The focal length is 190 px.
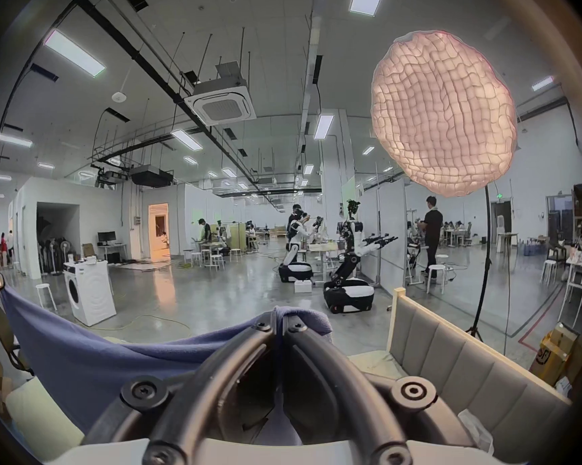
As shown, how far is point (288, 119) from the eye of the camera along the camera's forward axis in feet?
20.266

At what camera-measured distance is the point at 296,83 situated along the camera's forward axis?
168.63 inches

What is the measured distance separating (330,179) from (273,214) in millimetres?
2794

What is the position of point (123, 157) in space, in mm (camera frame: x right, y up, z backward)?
(-6283, 2863, -4960)

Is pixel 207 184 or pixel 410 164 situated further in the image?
pixel 207 184

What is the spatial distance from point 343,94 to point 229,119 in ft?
13.007

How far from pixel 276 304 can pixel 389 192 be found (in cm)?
250.7

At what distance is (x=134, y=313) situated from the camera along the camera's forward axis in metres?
2.091

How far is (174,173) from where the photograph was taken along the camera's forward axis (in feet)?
22.044

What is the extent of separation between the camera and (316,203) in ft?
25.103

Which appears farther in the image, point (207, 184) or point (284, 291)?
point (207, 184)

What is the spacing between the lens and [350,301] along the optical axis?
2.381m

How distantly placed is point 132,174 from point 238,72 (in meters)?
4.928

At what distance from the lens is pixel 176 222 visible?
254.48 inches

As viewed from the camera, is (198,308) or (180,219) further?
(180,219)

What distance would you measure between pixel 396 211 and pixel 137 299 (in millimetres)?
4656

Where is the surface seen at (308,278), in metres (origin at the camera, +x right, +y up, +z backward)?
(0.358, -0.948, -3.857)

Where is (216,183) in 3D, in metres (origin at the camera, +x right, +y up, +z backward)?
(-3.108, 2.083, -7.449)

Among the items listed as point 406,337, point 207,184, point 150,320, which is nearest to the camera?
point 406,337

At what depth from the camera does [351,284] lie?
2652 mm

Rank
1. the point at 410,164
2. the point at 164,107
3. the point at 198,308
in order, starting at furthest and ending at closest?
the point at 164,107
the point at 198,308
the point at 410,164

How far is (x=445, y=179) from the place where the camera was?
2.508 feet

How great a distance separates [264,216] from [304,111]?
436.5 centimetres
